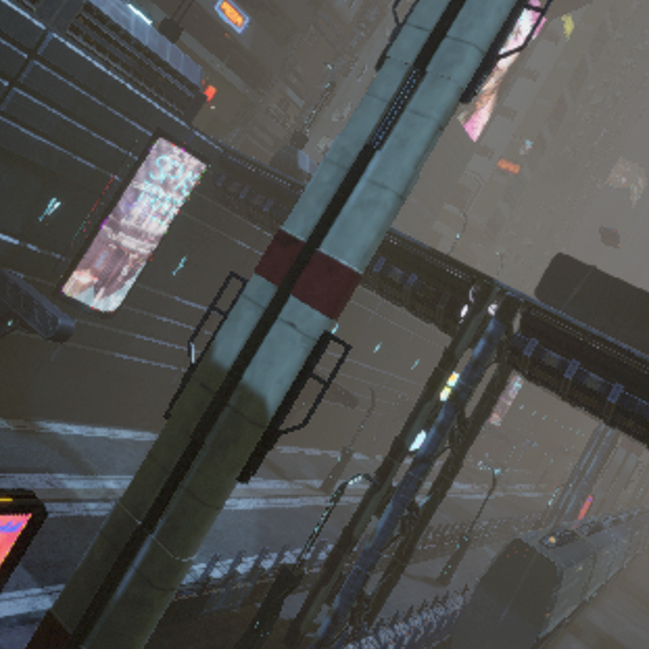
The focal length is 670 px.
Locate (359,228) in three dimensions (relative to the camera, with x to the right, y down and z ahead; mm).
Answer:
(805, -2015, 13687)

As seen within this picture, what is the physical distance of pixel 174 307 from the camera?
94.3 ft

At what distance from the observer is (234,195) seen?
1028 inches

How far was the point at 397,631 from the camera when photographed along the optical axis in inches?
923

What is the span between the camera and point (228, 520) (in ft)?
88.3

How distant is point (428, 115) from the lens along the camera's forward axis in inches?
531

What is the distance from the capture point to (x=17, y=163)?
854 inches

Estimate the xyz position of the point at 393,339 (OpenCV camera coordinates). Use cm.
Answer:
(479, 81, 4399)

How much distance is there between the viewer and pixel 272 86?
132 feet

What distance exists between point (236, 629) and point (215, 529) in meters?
5.65

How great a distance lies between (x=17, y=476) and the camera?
2256 centimetres

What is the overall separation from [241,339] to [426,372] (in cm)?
3707

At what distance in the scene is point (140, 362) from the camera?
94.9 ft

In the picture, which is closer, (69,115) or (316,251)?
(316,251)

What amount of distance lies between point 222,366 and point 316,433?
28316mm

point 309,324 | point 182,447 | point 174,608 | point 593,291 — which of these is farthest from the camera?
point 593,291

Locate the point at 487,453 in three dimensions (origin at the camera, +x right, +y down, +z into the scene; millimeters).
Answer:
(16270, 12466, 65018)

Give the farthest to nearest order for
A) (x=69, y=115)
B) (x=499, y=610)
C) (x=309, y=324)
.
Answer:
1. (x=499, y=610)
2. (x=69, y=115)
3. (x=309, y=324)

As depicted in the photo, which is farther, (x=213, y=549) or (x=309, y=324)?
(x=213, y=549)

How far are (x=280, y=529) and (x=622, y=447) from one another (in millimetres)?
48212

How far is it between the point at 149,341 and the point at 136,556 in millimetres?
14939

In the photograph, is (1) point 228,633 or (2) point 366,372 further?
(2) point 366,372

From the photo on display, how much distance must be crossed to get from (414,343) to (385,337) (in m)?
3.77
